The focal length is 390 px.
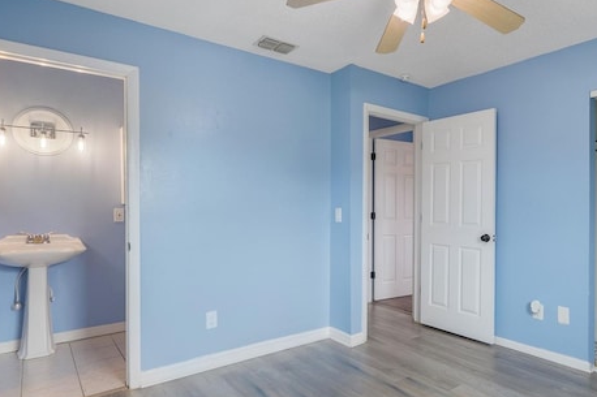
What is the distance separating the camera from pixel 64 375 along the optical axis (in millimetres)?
2988

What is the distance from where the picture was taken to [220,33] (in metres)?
2.92

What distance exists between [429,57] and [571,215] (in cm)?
170

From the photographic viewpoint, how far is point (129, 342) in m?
2.75

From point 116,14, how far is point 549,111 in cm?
325

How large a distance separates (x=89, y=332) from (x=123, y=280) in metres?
0.53

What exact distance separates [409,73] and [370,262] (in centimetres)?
237

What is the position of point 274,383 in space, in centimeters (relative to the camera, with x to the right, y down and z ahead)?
(-16, 129, 273)

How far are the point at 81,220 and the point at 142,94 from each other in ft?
5.62

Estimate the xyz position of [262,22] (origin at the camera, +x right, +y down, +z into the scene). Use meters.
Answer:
(-0.23, -1.18, 2.72)

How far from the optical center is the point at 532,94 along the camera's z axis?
311 cm

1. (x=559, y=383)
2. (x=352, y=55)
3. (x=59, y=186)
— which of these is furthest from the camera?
(x=59, y=186)

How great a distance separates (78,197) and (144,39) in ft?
5.94

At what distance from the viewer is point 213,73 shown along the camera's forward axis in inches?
122

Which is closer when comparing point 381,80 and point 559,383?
point 559,383

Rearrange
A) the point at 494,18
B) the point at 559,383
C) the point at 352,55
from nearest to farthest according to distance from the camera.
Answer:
the point at 494,18 → the point at 559,383 → the point at 352,55

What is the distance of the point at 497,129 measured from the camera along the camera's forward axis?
11.0 ft

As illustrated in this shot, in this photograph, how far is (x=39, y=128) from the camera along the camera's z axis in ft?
12.3

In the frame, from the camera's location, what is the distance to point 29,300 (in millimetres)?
3391

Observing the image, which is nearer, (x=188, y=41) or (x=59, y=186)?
(x=188, y=41)

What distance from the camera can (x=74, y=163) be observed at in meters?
3.90

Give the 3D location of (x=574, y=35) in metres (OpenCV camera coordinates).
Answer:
(2.00, -1.18, 2.66)

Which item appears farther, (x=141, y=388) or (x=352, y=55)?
(x=352, y=55)
